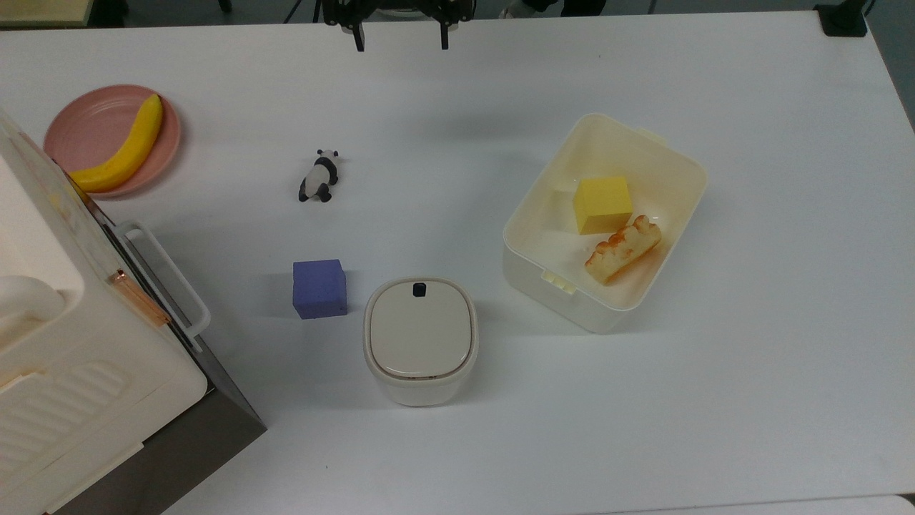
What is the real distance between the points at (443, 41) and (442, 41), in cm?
0.1
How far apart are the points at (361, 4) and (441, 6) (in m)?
0.085
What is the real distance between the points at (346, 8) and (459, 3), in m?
0.120
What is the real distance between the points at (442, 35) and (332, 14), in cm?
11.7
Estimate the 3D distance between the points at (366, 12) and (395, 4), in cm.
3.0
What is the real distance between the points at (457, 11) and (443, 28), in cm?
2.9
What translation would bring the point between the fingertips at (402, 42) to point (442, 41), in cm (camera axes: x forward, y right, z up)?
-1.7, 4.6, -0.4
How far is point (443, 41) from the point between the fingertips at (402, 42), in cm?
5.0
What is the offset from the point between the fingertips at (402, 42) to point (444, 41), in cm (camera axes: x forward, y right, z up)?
-1.7, 4.7, -0.4
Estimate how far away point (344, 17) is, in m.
0.661
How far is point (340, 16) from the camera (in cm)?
65.9
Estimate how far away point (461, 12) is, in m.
0.649
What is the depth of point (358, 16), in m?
0.646
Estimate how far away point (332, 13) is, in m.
0.649
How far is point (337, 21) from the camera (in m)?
0.665
